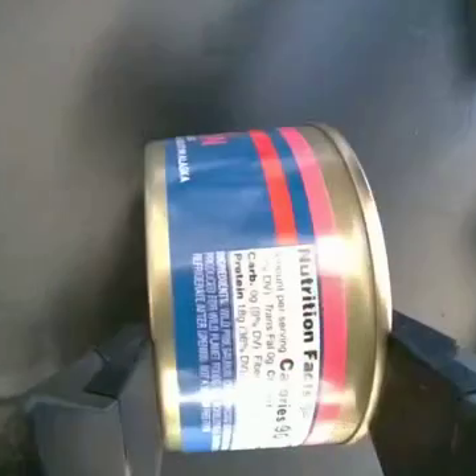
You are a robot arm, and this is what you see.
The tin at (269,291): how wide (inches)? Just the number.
1.8
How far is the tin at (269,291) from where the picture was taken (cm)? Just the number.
8.1
